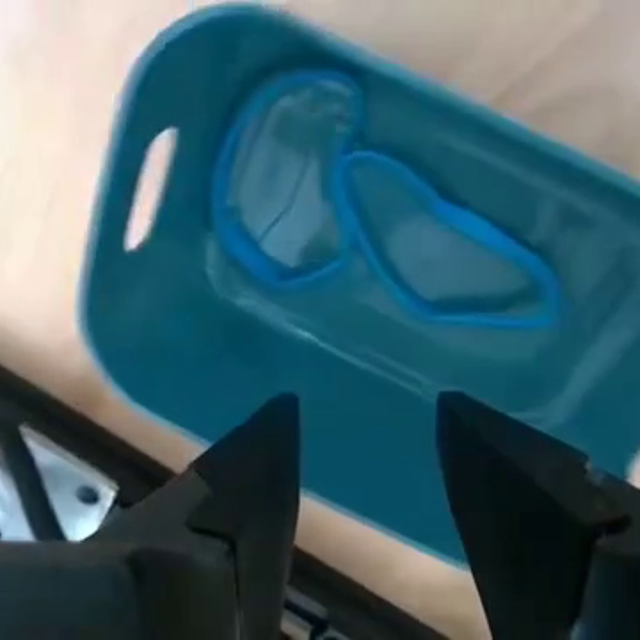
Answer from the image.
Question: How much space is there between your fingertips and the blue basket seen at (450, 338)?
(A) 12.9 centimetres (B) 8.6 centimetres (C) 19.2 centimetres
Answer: (B)

